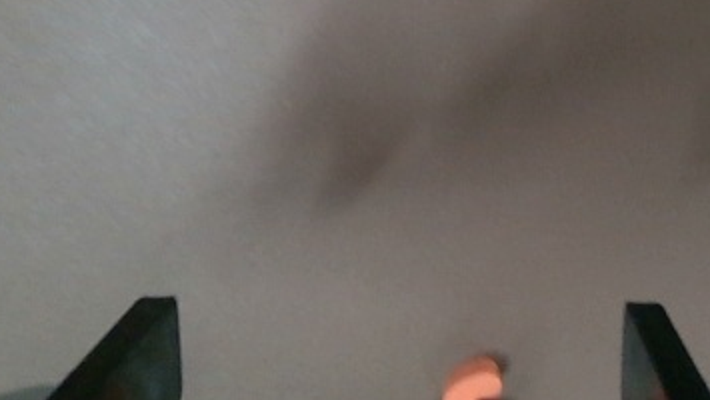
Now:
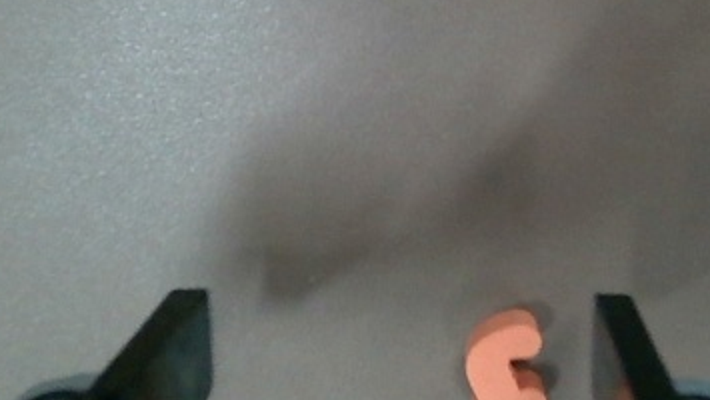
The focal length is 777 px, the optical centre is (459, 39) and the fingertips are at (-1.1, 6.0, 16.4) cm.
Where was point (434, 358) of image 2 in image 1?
[417, 397]
